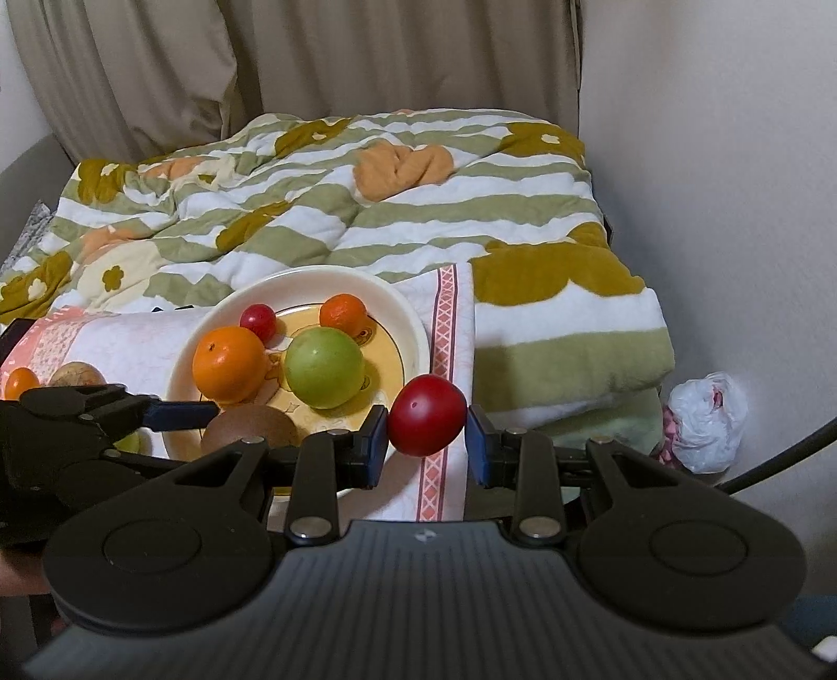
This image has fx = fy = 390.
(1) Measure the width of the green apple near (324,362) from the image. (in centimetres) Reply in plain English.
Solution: It's about 5.2 cm across.
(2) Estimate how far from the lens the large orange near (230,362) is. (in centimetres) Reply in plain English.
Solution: Looks like 23.9 cm.
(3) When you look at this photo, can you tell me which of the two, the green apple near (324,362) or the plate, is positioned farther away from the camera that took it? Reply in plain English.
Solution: The plate, it's more distant.
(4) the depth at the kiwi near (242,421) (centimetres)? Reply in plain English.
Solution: Somewhere near 20.0 cm.
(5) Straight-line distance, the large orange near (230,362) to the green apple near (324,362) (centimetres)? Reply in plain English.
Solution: I'd say 7.0 cm.
